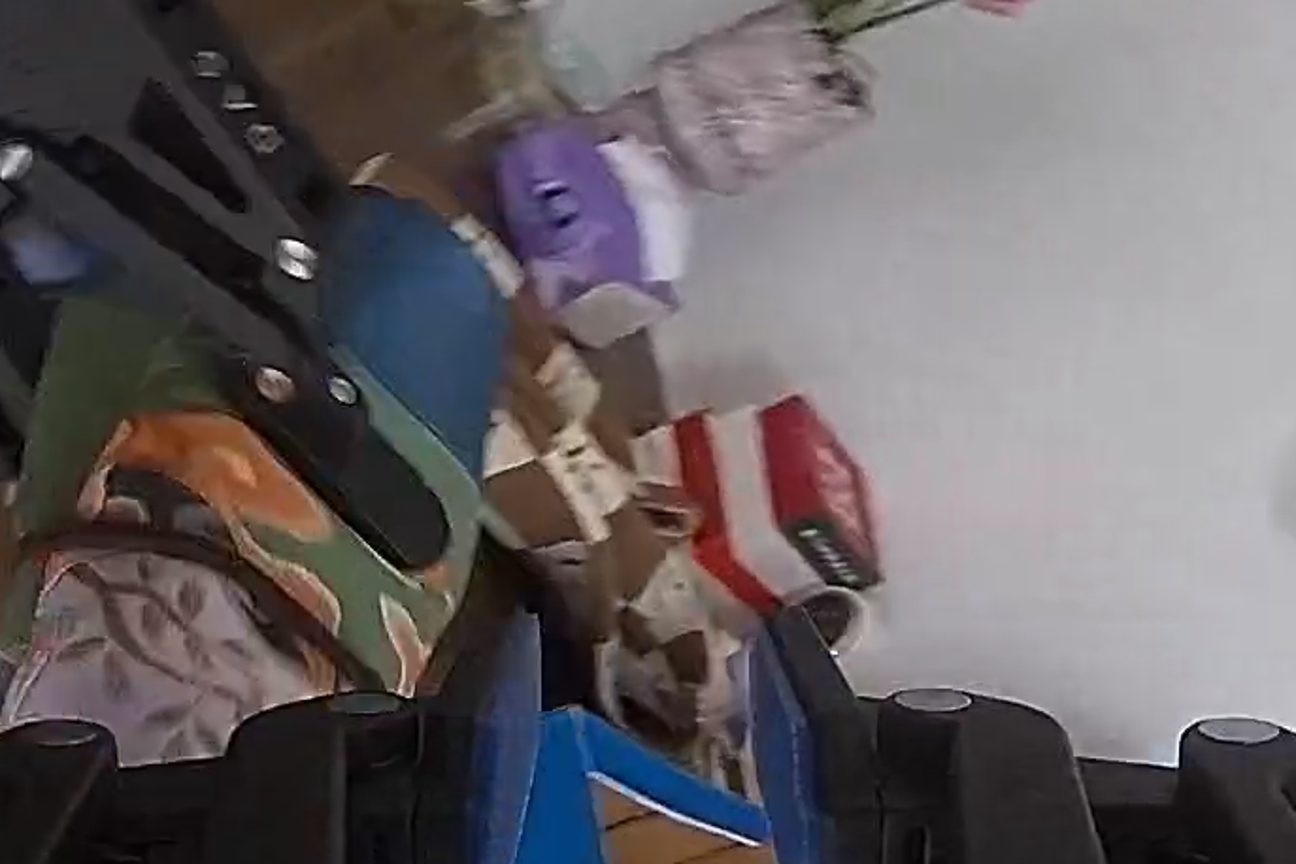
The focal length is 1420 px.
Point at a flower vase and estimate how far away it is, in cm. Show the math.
Position in the image: (755, 93)
Edge pixels: (698, 38), (776, 170)
Span in the image = √((776 - 698)² + (170 - 38)²) = 153 px
True span ≈ 12.2 cm
Depth = focal length × true span / span in the image = 1420 × 12.2 / 153 = 113.2 cm
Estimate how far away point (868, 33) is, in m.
1.194
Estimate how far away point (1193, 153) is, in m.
0.996
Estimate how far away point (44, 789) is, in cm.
8.0
